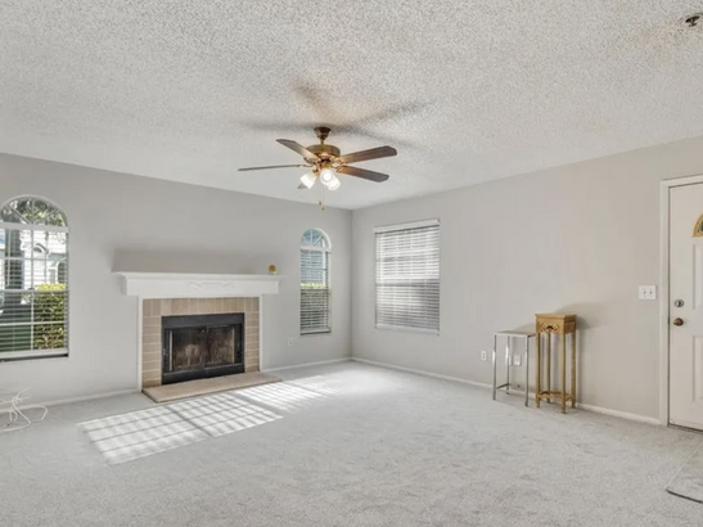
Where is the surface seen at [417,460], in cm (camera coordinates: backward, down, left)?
(-309, 137, -46)

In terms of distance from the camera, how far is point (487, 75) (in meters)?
2.65

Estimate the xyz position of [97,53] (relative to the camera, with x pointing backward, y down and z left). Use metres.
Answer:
(-2.41, -1.14, 1.38)

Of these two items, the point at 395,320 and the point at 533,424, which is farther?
the point at 395,320

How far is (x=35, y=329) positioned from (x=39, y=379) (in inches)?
19.8

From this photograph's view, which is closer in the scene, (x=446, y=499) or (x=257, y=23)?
(x=257, y=23)

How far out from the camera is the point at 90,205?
15.6 feet

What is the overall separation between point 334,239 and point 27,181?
3.91 meters

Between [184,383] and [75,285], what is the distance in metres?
1.61

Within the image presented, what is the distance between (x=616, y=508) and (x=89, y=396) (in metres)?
4.79

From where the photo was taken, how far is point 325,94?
9.56ft

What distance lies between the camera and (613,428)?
375 centimetres

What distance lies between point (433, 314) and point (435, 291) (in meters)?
0.31

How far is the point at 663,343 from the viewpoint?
12.6 feet

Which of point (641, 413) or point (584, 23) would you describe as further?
point (641, 413)

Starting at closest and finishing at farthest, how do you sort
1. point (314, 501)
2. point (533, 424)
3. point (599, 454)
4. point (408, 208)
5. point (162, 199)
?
point (314, 501)
point (599, 454)
point (533, 424)
point (162, 199)
point (408, 208)

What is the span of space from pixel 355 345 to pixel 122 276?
11.6 ft

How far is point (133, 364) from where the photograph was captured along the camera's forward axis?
500 cm

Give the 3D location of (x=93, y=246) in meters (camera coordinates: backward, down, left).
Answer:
(-4.77, -0.19, 2.78)

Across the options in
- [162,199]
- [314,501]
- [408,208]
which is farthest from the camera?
[408,208]

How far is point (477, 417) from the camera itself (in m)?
4.06

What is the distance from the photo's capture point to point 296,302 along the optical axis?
647 centimetres

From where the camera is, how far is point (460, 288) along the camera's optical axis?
557 cm
